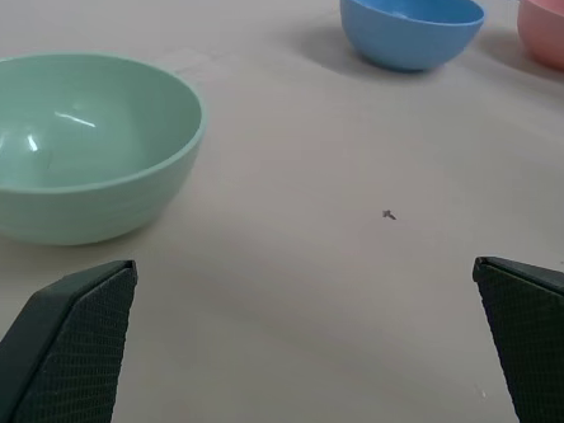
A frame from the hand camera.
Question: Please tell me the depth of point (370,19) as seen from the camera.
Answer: 41.8 centimeters

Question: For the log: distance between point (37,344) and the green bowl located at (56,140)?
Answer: 25.7 centimeters

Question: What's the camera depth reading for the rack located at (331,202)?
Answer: There isn't a rack in this view.

